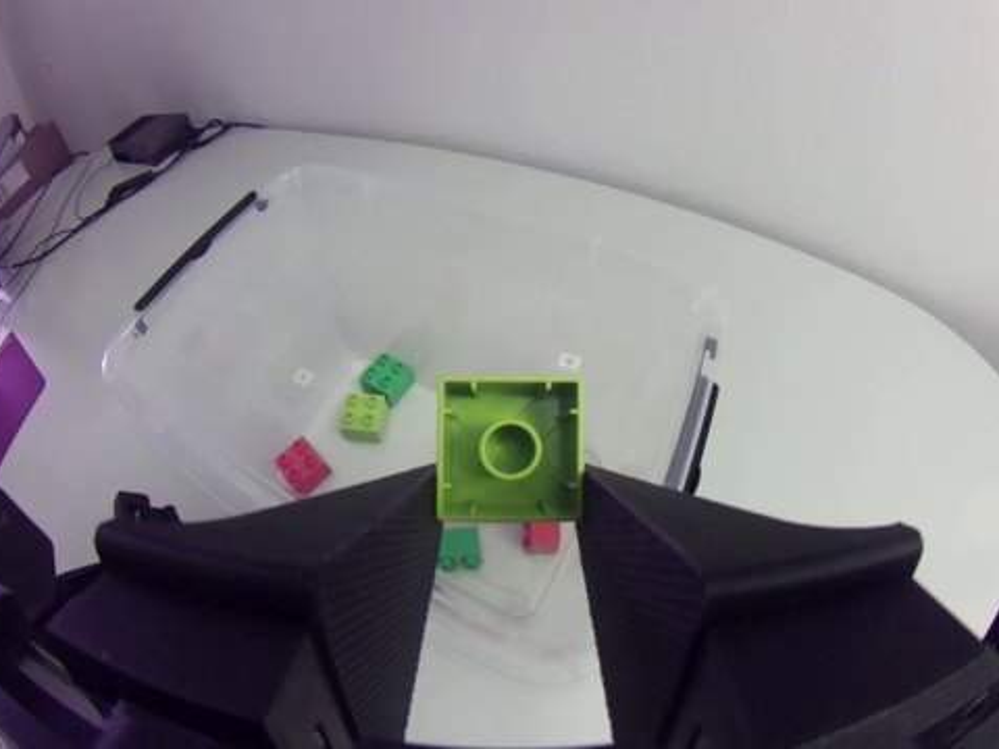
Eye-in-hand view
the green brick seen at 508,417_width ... 32 mm
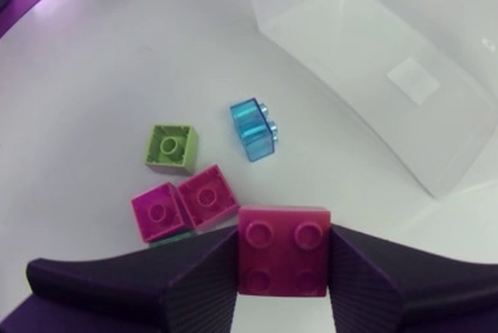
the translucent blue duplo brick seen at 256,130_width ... 23 mm
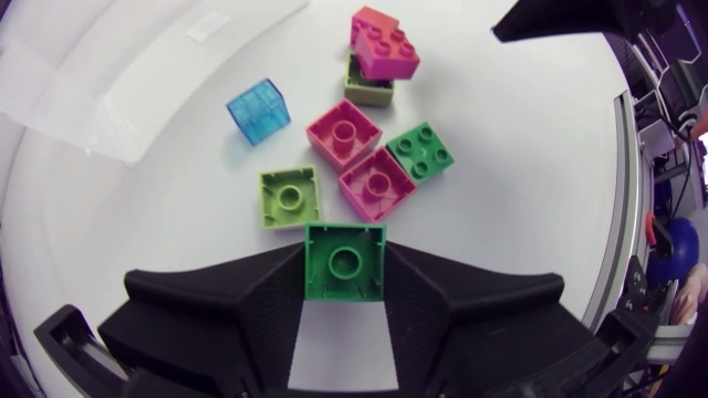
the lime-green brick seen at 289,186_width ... 31 mm
